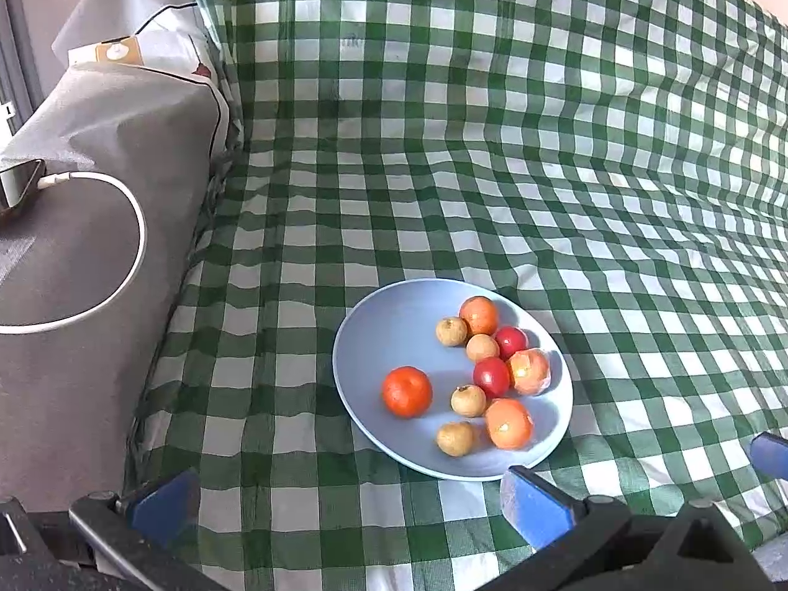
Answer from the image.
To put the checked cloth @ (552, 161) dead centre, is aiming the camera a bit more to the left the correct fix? No
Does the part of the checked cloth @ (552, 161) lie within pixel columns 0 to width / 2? No
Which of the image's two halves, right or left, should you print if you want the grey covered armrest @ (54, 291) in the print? Left
